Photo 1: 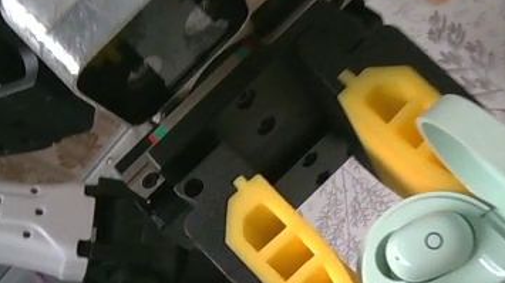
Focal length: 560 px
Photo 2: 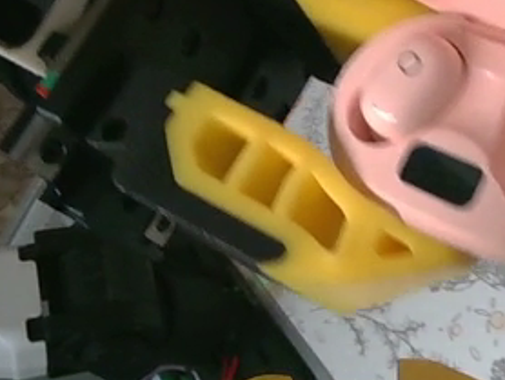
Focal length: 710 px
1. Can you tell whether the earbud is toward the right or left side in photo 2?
Right.
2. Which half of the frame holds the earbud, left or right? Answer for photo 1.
Right.
